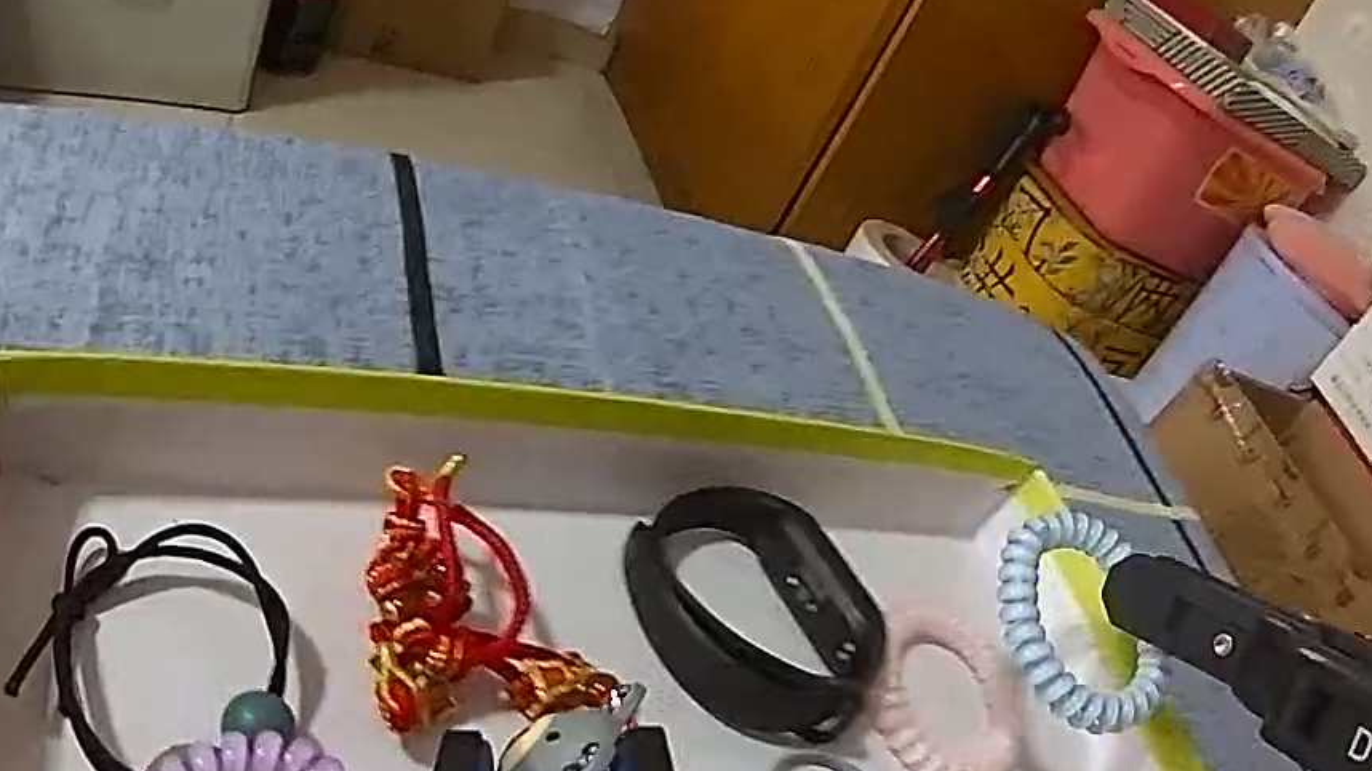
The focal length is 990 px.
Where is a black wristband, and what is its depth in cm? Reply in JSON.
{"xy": [779, 701], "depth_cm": 19.9}
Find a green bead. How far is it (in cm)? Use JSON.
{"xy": [255, 715], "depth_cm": 15.6}
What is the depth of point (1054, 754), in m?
0.24
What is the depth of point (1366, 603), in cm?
51.7
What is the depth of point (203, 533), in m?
0.17
